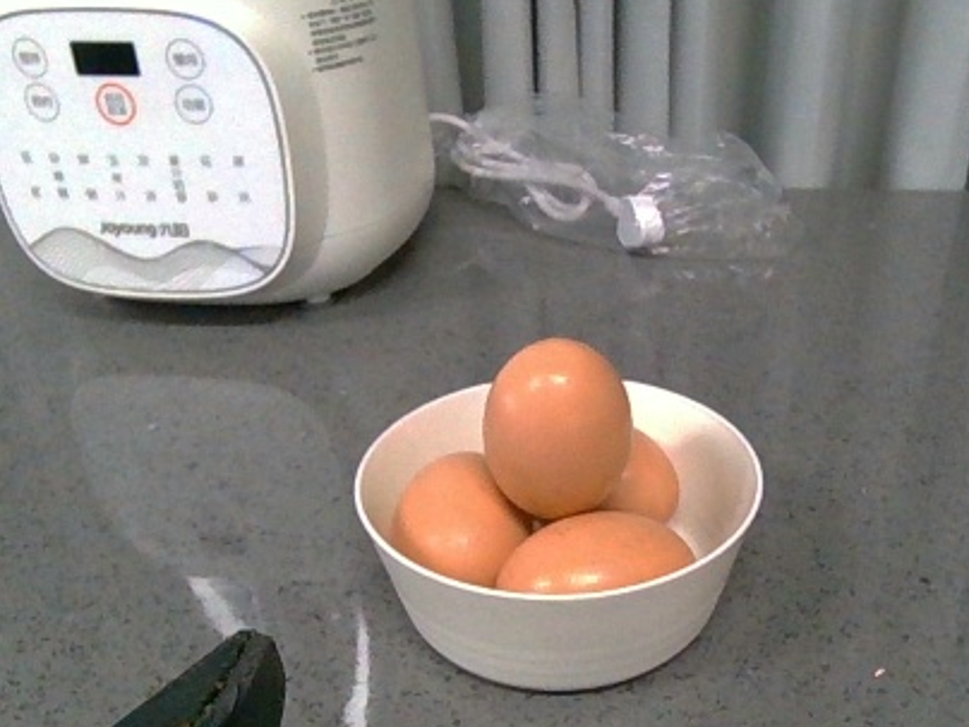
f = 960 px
fingertip-to-white bowl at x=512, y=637 lateral offset: Left by 2.4 cm
